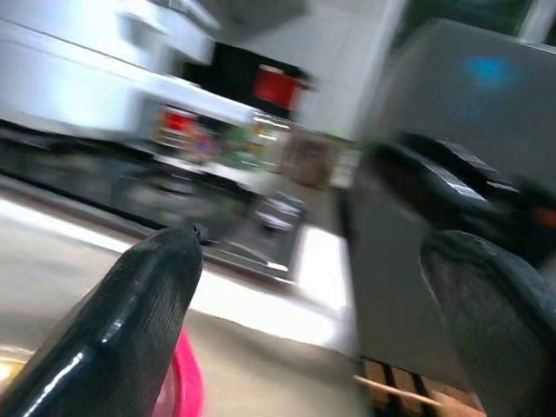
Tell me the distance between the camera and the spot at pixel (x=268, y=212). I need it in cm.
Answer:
38.9 centimeters
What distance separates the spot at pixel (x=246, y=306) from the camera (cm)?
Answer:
25.7 centimeters
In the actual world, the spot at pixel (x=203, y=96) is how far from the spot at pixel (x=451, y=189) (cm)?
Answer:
42.4 centimeters
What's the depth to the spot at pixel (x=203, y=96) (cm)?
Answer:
50.5 centimeters
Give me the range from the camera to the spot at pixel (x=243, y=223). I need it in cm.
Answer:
38.4 centimeters
